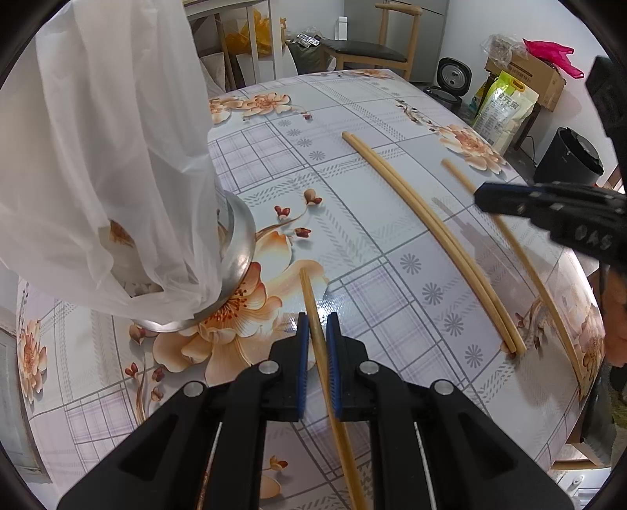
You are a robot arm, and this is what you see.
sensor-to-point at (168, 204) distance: 6.6 centimeters
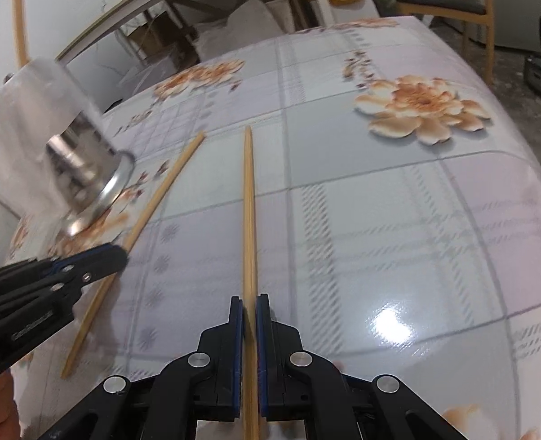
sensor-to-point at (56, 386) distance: 12.9 centimeters
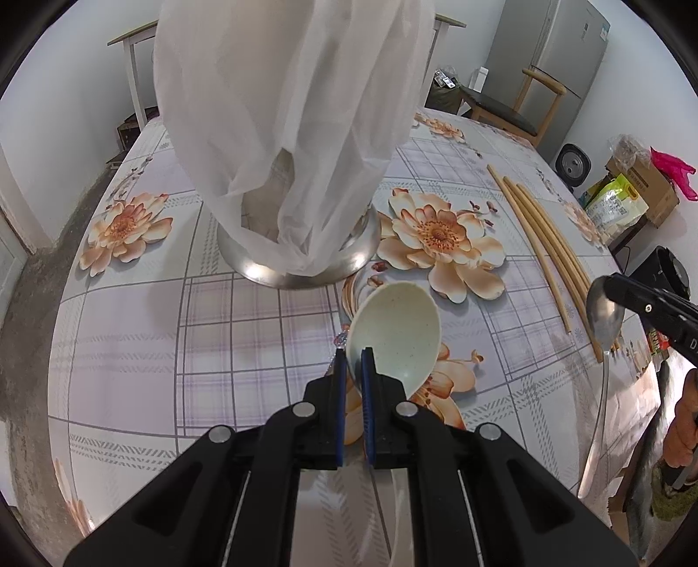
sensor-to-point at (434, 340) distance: 14.0 centimeters
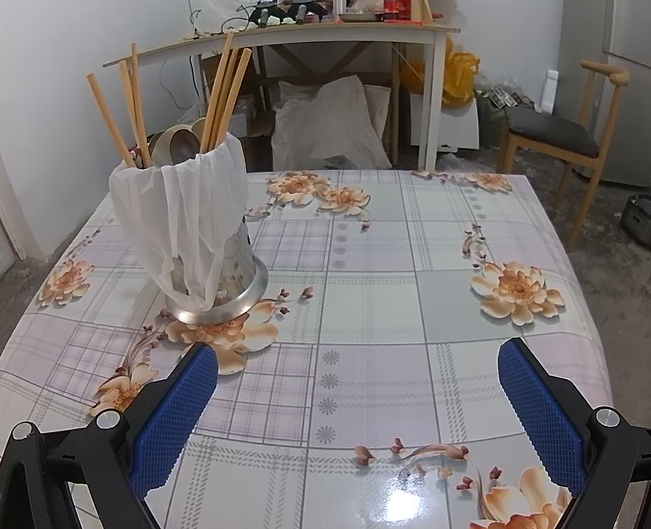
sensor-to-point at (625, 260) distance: 100.4 centimeters
